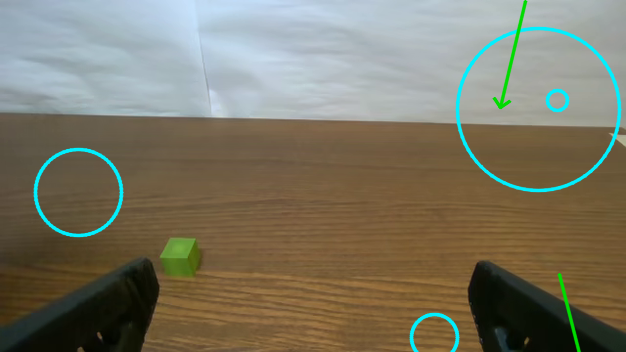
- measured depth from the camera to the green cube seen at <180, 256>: 29.5 centimeters
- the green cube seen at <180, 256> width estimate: 3.8 centimeters
